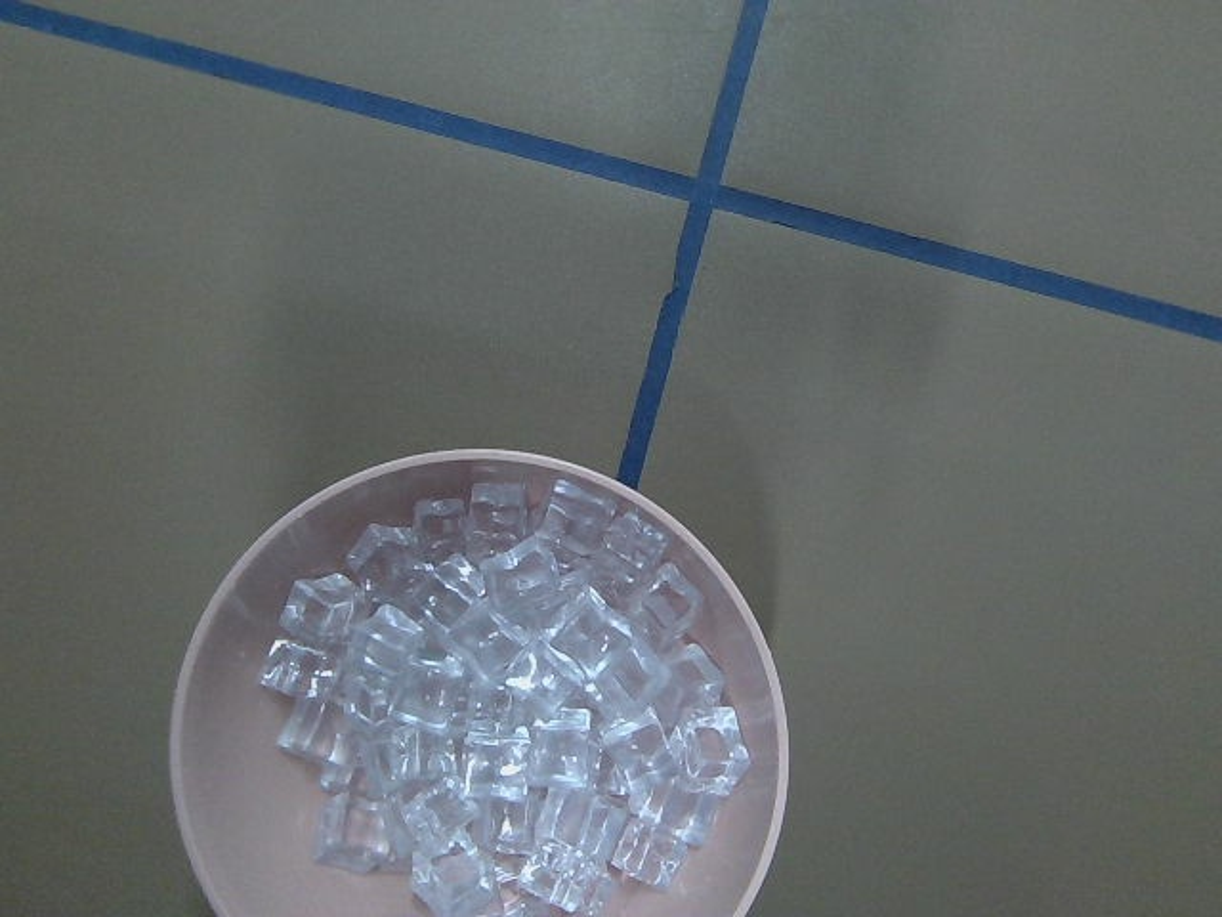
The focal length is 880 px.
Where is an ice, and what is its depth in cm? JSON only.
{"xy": [319, 610], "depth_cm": 33.3}
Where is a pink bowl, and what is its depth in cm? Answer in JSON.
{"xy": [249, 801], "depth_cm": 32.1}
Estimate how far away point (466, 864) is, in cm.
33.2
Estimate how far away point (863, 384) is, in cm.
38.0
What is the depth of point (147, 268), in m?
0.380
